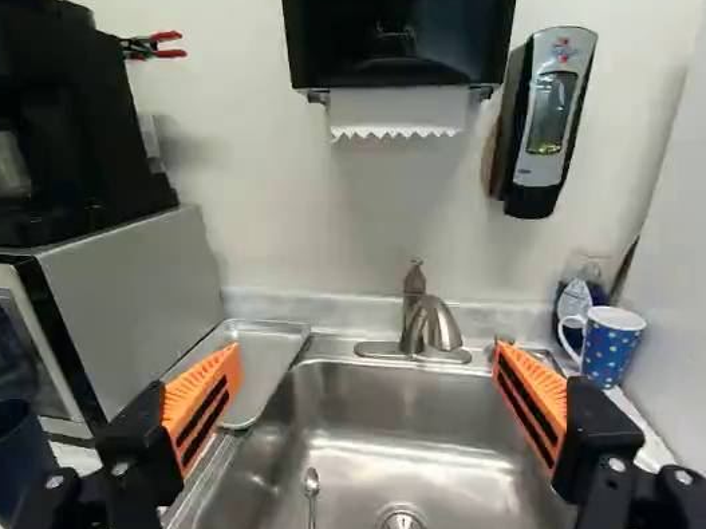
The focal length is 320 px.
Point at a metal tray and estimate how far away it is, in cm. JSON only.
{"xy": [268, 364], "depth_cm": 69.0}
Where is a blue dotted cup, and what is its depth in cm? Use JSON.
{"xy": [611, 343], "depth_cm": 56.7}
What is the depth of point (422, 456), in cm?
70.0
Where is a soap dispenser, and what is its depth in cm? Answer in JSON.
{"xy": [548, 118], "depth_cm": 51.7}
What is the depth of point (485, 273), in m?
0.736
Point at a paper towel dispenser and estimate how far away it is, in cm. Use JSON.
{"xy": [399, 11], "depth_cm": 38.6}
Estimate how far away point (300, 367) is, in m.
0.696
